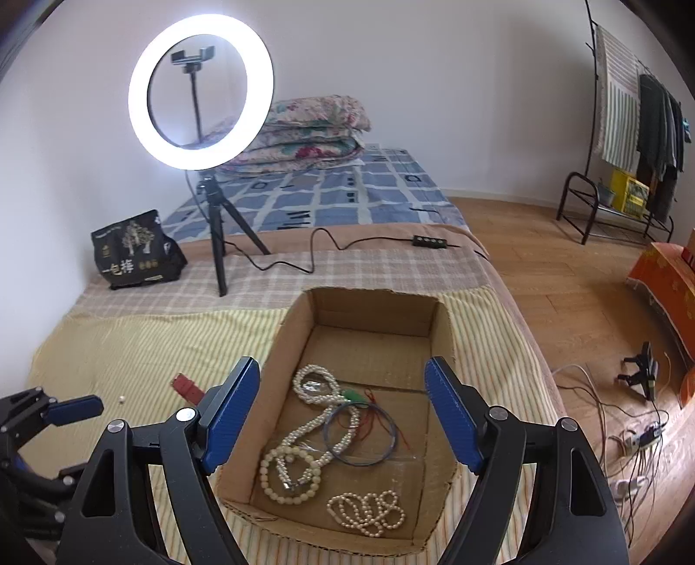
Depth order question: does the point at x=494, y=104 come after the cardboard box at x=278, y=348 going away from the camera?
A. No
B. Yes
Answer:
B
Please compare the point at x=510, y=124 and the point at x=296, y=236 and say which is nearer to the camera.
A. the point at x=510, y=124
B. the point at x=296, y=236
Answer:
B
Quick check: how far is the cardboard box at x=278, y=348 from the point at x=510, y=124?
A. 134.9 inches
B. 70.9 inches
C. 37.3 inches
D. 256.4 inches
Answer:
B
